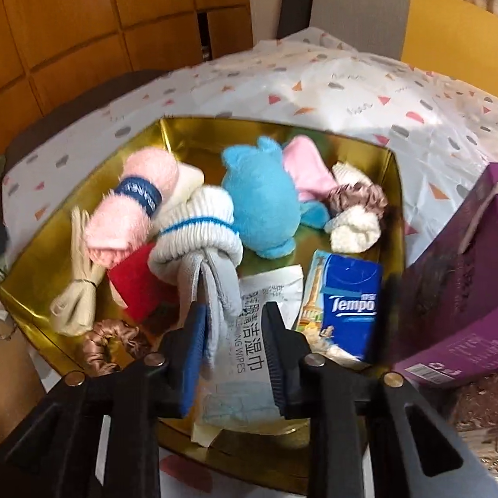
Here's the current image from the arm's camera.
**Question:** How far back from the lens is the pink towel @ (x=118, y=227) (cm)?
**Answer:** 17.8 centimeters.

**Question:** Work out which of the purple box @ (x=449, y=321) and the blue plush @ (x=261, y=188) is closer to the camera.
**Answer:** The purple box.

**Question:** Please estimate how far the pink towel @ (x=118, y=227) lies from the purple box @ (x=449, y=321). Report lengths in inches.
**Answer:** 8.4 inches.

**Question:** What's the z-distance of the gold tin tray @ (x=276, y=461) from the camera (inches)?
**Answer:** 4.6 inches.

